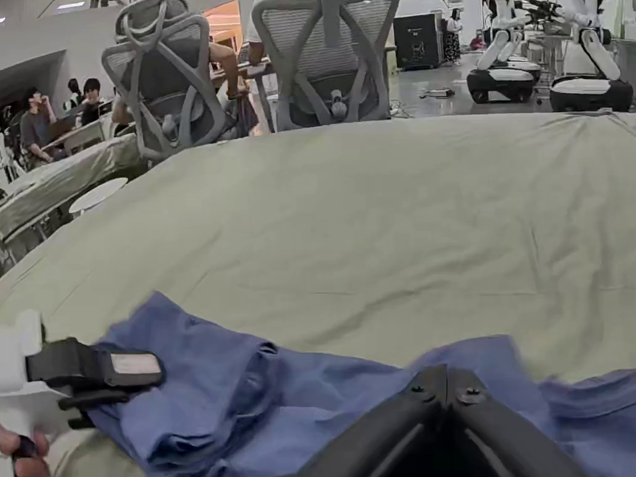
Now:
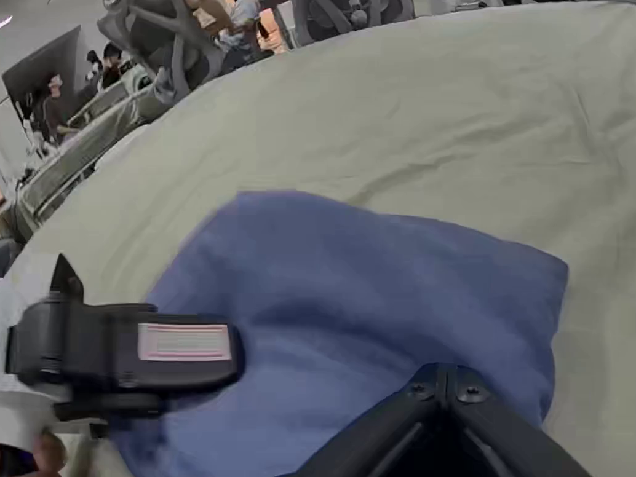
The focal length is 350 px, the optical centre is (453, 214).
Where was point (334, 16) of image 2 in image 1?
[315, 104]
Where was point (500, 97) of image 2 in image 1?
[467, 227]
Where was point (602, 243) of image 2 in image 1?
[539, 361]
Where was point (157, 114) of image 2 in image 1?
[135, 170]
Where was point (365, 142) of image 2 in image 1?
[355, 260]
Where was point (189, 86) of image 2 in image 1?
[169, 147]
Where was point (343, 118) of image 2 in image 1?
[332, 231]
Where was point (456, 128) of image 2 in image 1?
[431, 256]
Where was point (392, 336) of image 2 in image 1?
hidden
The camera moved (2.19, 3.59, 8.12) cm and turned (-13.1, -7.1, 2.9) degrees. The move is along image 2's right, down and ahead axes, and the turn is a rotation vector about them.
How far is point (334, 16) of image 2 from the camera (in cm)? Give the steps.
In image 1: (315, 104)
Lens distortion: too large to triangulate
Depth by eye: about 105.5 cm
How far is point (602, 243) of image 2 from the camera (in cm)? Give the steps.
In image 1: (539, 361)
Lens distortion: too large to triangulate
Depth by eye: about 18.6 cm
